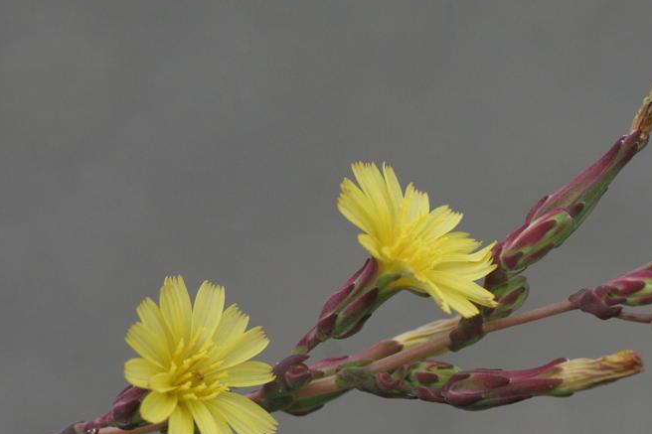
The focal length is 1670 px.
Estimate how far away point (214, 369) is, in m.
0.11
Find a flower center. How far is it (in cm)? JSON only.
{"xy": [196, 370], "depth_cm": 10.7}
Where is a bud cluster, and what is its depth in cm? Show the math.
Location: (492, 381)
Edges: (344, 385), (641, 371)
Size in pixels = √((641 − 344)² + (385 − 371)²) = 297 px
Actual size ≈ 1.9 cm
Distance = focal length × actual size / size in pixels = 1670 × 1.9 / 297 = 10.7 cm
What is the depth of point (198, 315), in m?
0.11
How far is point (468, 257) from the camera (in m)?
0.11
